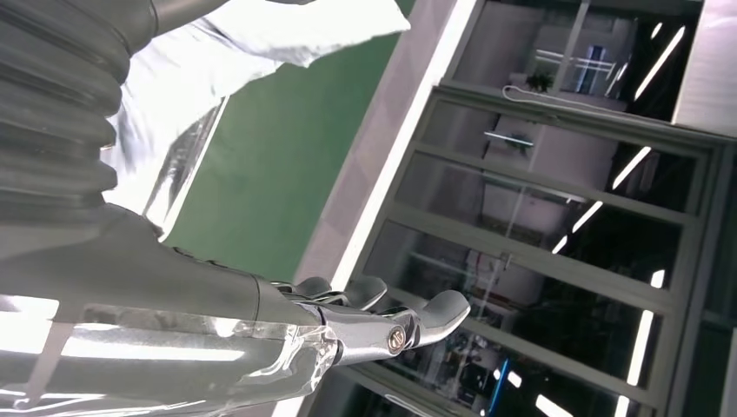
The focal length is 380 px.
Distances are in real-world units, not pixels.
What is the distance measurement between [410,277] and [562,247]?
3.285 ft

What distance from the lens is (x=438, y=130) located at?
110.41 inches

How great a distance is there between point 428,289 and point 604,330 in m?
1.052

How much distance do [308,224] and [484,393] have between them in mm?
2039

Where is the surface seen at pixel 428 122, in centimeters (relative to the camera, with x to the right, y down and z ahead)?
(45.6, -69.0, 283.9)

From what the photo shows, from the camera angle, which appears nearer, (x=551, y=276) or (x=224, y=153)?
(x=224, y=153)

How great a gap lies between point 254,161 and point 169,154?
21.6 cm

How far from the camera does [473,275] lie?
96.66 inches

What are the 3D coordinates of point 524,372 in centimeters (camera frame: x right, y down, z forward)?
(93.4, 94.9, 222.0)

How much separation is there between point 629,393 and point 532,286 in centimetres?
72.9

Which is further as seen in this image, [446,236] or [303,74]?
[446,236]

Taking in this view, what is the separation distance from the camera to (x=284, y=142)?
56.7cm

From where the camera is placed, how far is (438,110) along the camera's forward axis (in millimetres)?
2846

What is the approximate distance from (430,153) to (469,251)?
2.555 feet

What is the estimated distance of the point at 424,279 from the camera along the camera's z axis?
2.517m

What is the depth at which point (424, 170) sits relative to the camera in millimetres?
2735

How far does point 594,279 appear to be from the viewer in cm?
223.0

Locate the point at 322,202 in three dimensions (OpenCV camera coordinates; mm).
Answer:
(-86, -19, 711)

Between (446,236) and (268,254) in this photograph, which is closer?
(268,254)

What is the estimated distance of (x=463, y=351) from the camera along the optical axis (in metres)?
2.333

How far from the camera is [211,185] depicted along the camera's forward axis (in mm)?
468
